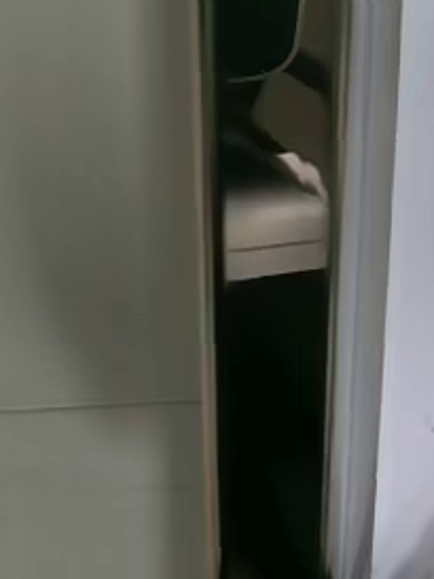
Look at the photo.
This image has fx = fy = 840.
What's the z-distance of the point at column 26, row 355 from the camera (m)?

0.118m

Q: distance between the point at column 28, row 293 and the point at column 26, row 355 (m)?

0.009m

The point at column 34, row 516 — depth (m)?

0.130m

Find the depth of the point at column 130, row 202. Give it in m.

0.108m

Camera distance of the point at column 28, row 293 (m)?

0.113m

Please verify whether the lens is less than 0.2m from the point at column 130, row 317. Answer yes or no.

yes

